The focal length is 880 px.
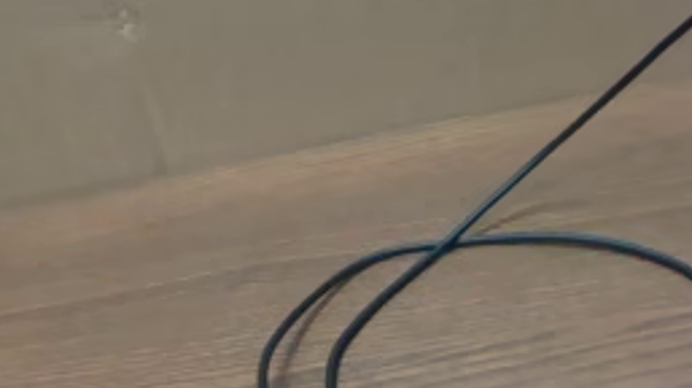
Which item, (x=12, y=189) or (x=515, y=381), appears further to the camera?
(x=12, y=189)

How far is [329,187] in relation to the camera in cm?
57.6

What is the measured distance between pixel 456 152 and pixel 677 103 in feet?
0.476

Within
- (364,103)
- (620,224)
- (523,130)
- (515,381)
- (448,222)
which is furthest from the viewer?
(364,103)

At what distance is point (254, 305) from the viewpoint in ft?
1.537

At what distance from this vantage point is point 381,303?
0.446 meters

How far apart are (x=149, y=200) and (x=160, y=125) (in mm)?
58

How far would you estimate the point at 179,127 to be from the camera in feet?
2.095

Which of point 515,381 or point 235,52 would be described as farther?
point 235,52

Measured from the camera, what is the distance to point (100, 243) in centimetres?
57.4

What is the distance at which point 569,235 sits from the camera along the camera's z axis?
1.529 feet

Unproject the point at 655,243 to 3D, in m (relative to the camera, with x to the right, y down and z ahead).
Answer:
(0.153, 0.025, 0.445)

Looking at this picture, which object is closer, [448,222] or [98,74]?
[448,222]

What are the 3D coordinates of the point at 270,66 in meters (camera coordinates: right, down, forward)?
(-0.054, -0.091, 0.618)

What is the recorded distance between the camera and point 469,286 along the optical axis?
44.4 centimetres

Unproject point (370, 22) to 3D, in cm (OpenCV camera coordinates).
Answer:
(1.6, -11.8, 60.4)

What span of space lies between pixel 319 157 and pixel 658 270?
268mm

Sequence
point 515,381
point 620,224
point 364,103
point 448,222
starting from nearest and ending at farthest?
point 515,381
point 620,224
point 448,222
point 364,103

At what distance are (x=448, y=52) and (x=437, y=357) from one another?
275 millimetres

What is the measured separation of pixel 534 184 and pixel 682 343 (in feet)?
0.540

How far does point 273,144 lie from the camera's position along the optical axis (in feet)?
2.111

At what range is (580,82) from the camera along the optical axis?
62.2 centimetres

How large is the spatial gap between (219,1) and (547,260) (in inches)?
11.46
